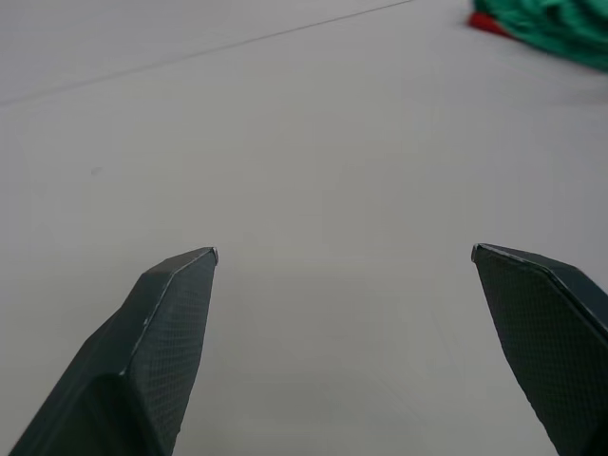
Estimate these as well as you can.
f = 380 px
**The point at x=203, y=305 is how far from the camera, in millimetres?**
Roughly 88 millimeters.

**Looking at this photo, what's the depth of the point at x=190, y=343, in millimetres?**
Roughly 77 millimeters.

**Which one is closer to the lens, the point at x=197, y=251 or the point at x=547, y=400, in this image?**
The point at x=547, y=400.

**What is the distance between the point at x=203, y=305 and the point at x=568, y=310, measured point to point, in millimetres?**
Roughly 74 millimeters.

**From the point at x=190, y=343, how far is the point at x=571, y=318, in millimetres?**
Roughly 72 millimeters.

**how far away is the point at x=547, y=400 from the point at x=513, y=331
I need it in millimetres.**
Roughly 16 millimeters.

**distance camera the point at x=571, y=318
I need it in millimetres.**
Roughly 64 millimeters.

